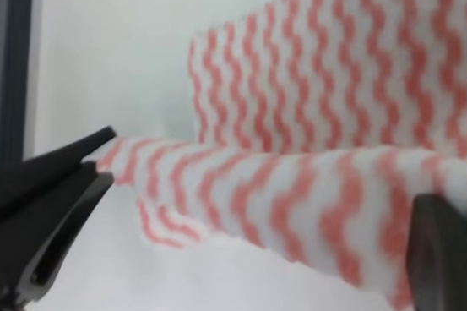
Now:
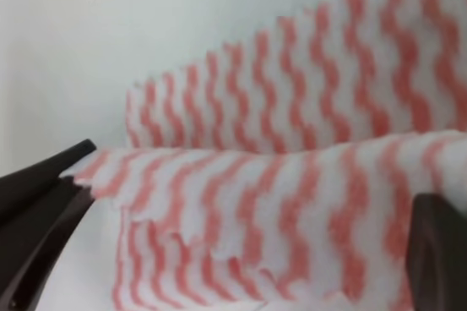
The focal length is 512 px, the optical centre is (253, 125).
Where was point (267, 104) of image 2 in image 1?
[319, 45]
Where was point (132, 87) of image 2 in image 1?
[193, 38]
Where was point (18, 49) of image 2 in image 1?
[83, 9]
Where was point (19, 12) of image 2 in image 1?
out of view
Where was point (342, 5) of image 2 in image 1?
out of view
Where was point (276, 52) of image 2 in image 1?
[328, 2]
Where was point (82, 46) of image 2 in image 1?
[147, 3]
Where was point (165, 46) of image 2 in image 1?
[226, 0]
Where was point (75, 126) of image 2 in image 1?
[138, 74]
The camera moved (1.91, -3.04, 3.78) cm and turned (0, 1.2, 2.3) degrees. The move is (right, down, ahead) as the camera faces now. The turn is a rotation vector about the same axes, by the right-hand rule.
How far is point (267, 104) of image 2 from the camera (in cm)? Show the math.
Match in image 1: (319, 45)
Lens distortion: small
Corrected for the turn = (319, 45) rotated by (0, -1.2, -2.3) degrees = (305, 43)
Disparity in y = 43 - 104 = -61 px
Pixels from centre = 43 - 125 = -82 px
Depth = (focal length * move down - pixels from centre * move ahead) / disparity = (512 * (-3.04) - (-82) * 3.78) / (-61) = (-1556.48 - (-309.96)) / (-61) = -1246.52 / (-61) = 20.4 cm
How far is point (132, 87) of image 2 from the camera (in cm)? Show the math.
Match in image 1: (193, 38)
Lens distortion: small
Corrected for the turn = (193, 38) rotated by (0, -1.2, -2.3) degrees = (179, 40)
Disparity in x = 179 - 132 = 47 px
Pixels from centre = 179 - 253 = -74 px
Depth = (focal length * move right - pixels from centre * move ahead) / disparity = (512 * 1.91 - (-74) * 3.78) / 47 = (977.92 - (-279.72)) / 47 = 1257.64 / 47 = 26.8 cm
